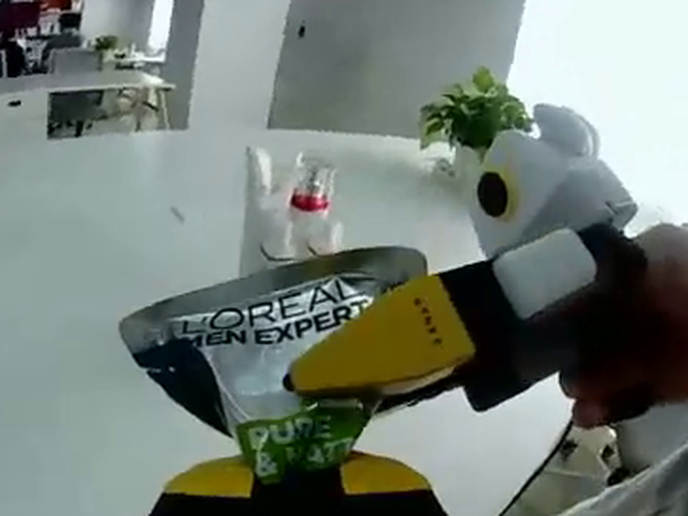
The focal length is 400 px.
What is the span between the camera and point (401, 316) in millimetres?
111

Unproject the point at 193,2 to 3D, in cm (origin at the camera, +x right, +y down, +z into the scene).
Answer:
(-98.1, -180.7, 223.3)

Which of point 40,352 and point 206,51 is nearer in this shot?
point 40,352

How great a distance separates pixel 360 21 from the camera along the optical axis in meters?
2.840

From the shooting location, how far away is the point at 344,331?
0.360ft

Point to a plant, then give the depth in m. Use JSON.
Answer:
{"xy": [475, 112], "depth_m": 1.051}

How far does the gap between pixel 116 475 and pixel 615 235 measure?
1.058 ft

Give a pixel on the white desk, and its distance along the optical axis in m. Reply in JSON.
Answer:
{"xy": [46, 358], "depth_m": 0.281}

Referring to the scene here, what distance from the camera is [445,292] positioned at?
0.115 metres

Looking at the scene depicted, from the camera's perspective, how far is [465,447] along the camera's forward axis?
329 millimetres

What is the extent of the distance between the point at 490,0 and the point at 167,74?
244.6cm

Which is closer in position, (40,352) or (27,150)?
(40,352)

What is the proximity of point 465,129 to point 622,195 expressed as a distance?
1017 mm

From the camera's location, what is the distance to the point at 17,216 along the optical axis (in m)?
0.465

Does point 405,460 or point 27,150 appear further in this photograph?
point 27,150

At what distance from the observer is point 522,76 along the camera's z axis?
7.295 ft

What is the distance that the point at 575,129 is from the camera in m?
0.161

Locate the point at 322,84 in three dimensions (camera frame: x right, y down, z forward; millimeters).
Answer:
(-153, -1499, 3216)

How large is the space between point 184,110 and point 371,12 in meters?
1.662

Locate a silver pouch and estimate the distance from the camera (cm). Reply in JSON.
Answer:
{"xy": [261, 343], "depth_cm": 11.7}
